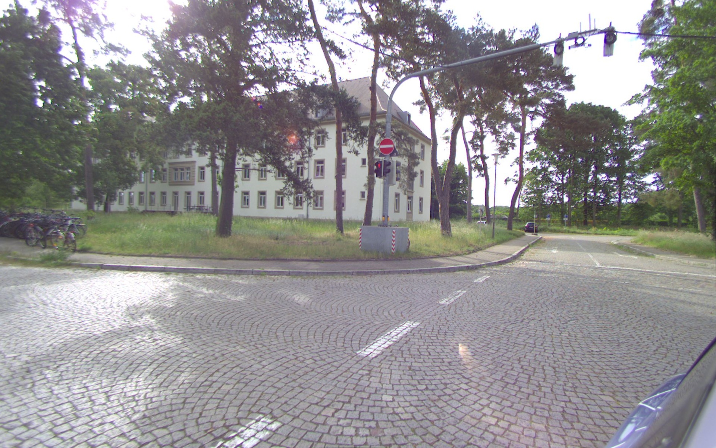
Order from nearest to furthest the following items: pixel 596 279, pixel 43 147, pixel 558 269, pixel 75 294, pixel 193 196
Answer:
1. pixel 75 294
2. pixel 596 279
3. pixel 558 269
4. pixel 43 147
5. pixel 193 196

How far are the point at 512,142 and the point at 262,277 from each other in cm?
4219

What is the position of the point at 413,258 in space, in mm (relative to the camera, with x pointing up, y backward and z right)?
(-1313, -12883, 2097)

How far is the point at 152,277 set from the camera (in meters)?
8.28

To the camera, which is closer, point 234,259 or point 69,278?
point 69,278

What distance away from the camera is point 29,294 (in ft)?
20.7

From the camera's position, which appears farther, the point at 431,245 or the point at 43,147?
the point at 43,147

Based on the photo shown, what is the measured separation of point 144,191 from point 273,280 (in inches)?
2409

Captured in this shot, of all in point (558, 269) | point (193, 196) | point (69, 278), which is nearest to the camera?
point (69, 278)

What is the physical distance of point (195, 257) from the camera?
36.8ft

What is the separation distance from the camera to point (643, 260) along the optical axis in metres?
15.7

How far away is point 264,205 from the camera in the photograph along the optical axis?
47.3 m

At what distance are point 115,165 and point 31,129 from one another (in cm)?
3181

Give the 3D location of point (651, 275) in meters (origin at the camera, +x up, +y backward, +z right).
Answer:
(-1.55, -10.78, 8.70)

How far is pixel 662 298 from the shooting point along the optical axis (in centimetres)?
731

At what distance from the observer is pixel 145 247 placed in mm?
12476

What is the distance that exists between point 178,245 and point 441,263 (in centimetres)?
869

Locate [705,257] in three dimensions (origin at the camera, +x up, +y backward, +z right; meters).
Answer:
(-1.69, -17.43, 16.60)

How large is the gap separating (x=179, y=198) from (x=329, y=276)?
2094 inches

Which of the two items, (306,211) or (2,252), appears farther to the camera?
(306,211)

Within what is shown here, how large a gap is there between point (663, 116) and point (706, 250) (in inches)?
268

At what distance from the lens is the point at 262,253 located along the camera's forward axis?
11.8 metres

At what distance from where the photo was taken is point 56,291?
257 inches
